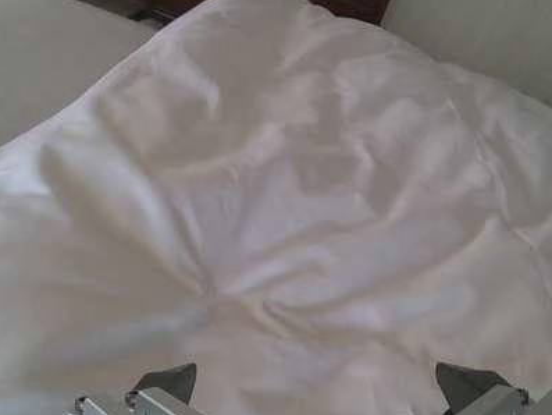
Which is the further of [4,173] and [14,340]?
[4,173]

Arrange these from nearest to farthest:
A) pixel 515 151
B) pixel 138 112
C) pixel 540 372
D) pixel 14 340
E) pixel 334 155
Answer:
pixel 14 340, pixel 540 372, pixel 138 112, pixel 334 155, pixel 515 151

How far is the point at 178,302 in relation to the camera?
0.34 m

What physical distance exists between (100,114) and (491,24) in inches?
127.87

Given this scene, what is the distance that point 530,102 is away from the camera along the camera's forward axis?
1363 millimetres

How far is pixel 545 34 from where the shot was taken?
10.570 feet

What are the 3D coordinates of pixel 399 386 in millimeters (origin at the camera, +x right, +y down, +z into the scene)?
(81, 117, 347)

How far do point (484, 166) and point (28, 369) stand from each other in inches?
26.45

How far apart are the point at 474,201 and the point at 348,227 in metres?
0.23

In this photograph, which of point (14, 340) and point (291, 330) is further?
point (291, 330)

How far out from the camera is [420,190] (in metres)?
0.61

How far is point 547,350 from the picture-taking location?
0.43 m

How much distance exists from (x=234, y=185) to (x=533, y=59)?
11.033 ft

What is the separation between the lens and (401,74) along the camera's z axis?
1.02m

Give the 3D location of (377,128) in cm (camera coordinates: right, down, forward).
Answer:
(13.9, -10.6, 75.4)

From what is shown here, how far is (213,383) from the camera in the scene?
308mm

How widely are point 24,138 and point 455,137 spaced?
0.60m

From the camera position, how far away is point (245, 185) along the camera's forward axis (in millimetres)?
459

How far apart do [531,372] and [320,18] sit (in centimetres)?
97.3

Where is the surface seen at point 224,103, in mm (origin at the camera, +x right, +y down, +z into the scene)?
(-56, -113, 612)

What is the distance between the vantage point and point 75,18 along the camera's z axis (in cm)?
124.6

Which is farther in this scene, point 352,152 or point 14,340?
point 352,152

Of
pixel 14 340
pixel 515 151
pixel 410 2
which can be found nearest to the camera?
pixel 14 340
